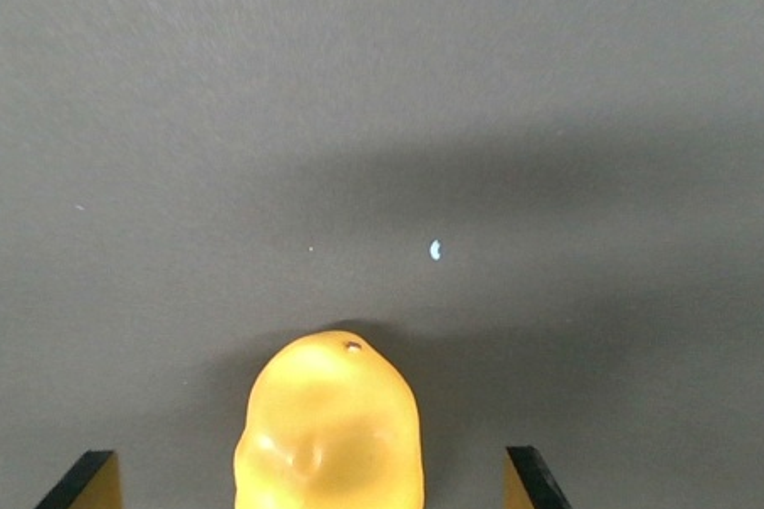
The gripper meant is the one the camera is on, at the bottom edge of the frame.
> tool tip to the potato, distance please
Options: 0.028 m | 0.058 m
0.028 m
